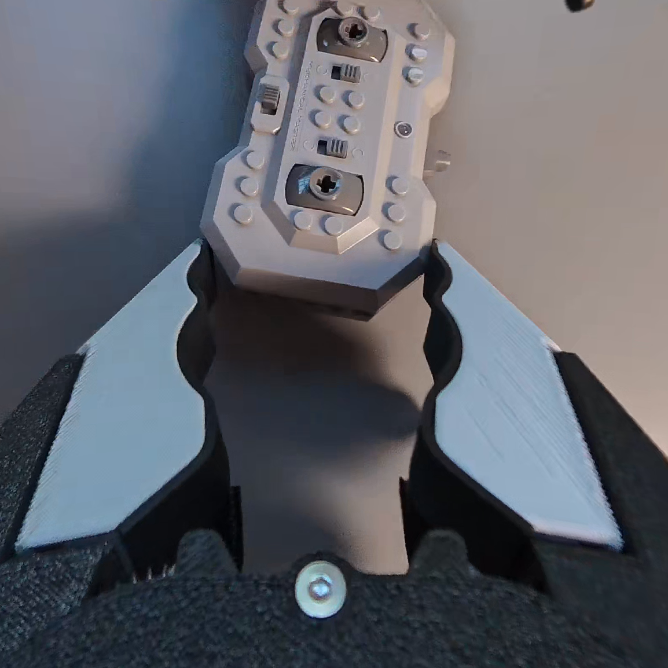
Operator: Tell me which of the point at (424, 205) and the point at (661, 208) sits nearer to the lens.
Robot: The point at (424, 205) is the nearer one.
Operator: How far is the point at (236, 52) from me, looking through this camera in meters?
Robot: It's about 0.164 m away.
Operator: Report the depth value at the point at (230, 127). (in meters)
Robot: I'd say 0.160 m.
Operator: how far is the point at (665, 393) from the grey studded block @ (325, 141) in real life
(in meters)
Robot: Best guess: 0.143 m.
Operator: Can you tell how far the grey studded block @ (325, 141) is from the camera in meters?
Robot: 0.123 m or so.
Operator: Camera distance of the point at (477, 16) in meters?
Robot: It's roughly 0.175 m from the lens.
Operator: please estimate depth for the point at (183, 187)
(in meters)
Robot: The point at (183, 187) sits about 0.156 m away.
